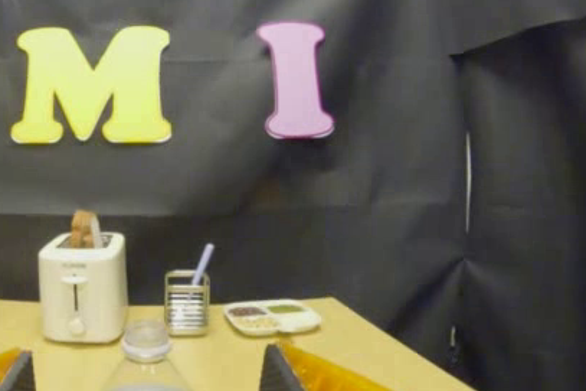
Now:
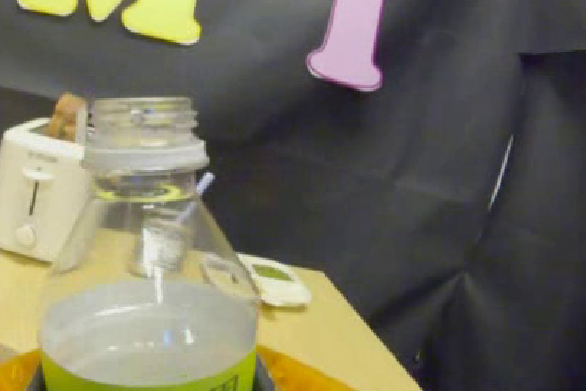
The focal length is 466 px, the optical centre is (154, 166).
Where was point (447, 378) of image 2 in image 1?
[483, 354]
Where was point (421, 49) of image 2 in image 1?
[360, 83]
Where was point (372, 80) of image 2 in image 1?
[325, 125]
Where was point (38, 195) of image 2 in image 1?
[78, 294]
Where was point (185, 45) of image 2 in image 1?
[160, 143]
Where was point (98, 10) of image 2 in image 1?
[81, 131]
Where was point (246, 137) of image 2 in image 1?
[235, 206]
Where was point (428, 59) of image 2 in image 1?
[369, 89]
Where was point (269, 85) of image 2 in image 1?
[241, 158]
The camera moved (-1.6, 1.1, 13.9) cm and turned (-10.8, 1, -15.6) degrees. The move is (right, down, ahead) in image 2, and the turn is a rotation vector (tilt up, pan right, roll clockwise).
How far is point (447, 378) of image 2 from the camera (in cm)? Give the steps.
Same point in image 1: (483, 354)
Lens distortion: too large to triangulate
Depth by eye ≈ 72.9 cm
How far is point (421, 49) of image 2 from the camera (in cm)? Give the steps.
Same point in image 1: (360, 83)
Lens distortion: too large to triangulate
Depth by eye ≈ 75.7 cm
